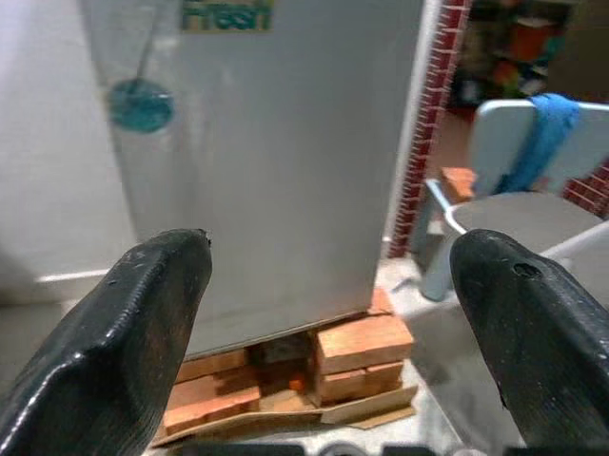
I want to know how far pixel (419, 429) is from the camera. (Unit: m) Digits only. 0.877
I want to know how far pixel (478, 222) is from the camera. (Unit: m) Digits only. 0.856
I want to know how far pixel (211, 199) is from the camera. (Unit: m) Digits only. 0.576
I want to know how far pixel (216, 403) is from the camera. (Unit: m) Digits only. 0.838
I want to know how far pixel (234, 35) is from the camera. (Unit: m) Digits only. 0.466
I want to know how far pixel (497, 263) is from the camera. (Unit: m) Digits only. 0.085
